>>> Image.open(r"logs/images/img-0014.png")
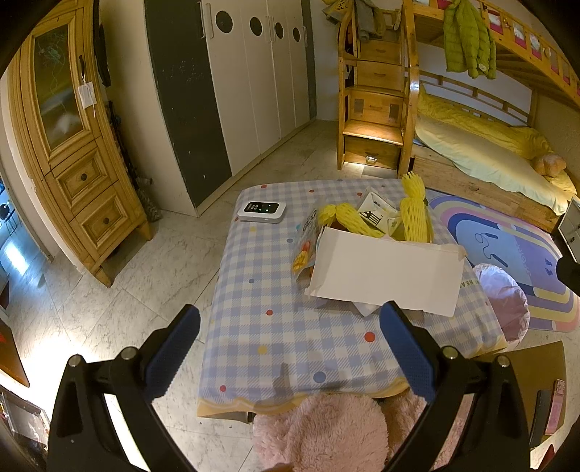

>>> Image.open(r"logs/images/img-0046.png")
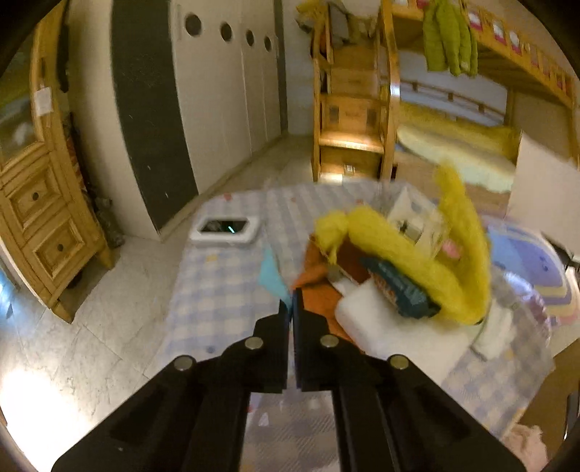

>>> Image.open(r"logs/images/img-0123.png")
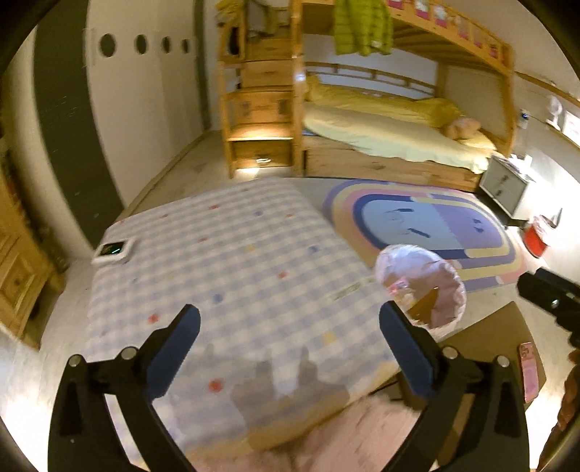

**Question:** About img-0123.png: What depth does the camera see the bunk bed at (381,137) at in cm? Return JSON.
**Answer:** {"estimate_cm": 117.4}

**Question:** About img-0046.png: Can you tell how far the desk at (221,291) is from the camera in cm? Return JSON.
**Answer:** {"estimate_cm": 23.5}

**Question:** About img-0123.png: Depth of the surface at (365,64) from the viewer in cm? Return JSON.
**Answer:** {"estimate_cm": 182.0}

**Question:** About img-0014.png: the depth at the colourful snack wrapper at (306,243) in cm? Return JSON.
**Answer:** {"estimate_cm": 32.5}

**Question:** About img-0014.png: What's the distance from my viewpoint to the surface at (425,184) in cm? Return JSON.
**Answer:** {"estimate_cm": 124.5}

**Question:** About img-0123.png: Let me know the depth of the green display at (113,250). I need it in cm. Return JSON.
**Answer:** {"estimate_cm": 32.0}

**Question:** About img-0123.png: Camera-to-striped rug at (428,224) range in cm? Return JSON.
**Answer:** {"estimate_cm": 106.5}

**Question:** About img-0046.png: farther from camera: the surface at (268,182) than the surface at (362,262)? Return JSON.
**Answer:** {"estimate": true}

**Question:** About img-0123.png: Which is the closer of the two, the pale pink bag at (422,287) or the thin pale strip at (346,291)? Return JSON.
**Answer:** {"estimate": "thin pale strip"}

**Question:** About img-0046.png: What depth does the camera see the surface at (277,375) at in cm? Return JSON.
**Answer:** {"estimate_cm": 6.5}

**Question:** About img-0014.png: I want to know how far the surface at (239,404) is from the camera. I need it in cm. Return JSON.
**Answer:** {"estimate_cm": 21.5}

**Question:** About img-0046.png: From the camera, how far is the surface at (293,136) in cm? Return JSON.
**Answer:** {"estimate_cm": 237.6}

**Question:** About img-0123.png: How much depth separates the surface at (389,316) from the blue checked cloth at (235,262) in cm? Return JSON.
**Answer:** {"estimate_cm": 22.9}

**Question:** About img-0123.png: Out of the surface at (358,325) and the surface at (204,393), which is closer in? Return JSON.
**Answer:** {"estimate": "surface at (204,393)"}

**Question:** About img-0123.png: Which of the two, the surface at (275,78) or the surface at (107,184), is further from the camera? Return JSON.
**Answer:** {"estimate": "surface at (275,78)"}

